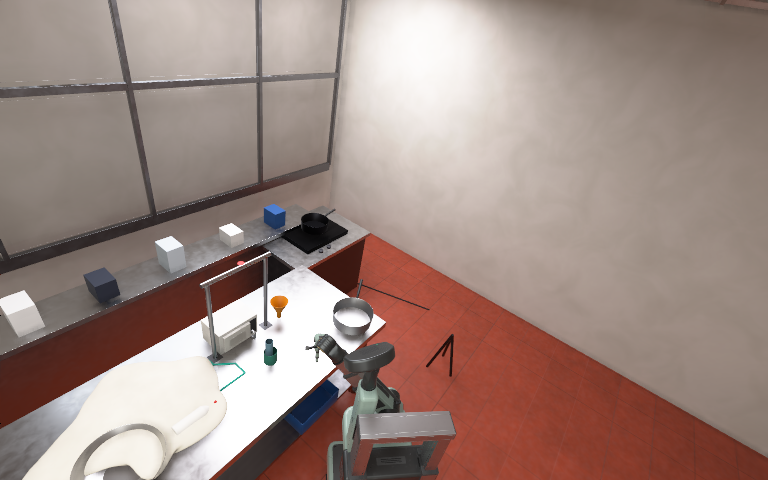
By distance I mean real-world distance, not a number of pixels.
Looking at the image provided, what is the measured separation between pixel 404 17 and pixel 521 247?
2.655 m

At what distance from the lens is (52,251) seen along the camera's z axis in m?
2.667

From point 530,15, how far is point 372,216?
2834mm

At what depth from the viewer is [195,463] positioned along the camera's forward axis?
5.581 ft

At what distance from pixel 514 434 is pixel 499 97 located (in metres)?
2.972

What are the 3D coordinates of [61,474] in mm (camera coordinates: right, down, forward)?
(-1344, 977, 1546)

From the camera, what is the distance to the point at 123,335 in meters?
2.577

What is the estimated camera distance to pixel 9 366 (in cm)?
208.0

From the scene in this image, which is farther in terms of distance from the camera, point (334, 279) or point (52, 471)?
point (334, 279)

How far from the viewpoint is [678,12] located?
2596 mm

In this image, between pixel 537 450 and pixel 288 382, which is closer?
pixel 288 382

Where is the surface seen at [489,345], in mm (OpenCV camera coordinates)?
(1078, 1078, 3792)

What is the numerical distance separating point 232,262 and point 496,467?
8.577ft

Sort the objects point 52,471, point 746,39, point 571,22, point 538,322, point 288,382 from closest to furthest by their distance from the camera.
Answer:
point 52,471, point 288,382, point 746,39, point 571,22, point 538,322

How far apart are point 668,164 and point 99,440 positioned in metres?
4.022

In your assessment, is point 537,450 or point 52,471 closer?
point 52,471

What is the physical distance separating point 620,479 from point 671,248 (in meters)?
1.894

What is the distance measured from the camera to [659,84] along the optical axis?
2.793 m

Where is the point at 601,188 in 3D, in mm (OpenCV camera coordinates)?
(1919, -454, 3273)

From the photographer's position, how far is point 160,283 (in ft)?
8.567

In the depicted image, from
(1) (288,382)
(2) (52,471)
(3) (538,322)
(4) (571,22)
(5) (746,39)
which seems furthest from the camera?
(3) (538,322)

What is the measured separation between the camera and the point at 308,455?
2.618m

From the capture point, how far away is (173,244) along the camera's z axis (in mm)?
2674
